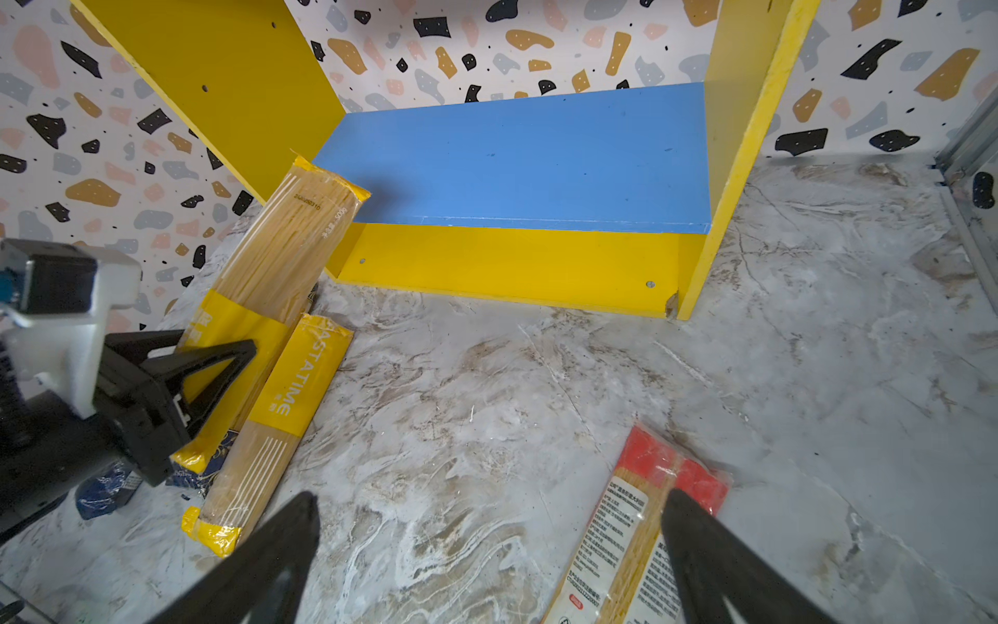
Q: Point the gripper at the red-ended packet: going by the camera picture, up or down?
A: Down
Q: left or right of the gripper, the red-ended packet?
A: Right
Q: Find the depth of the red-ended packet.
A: 0.271 m
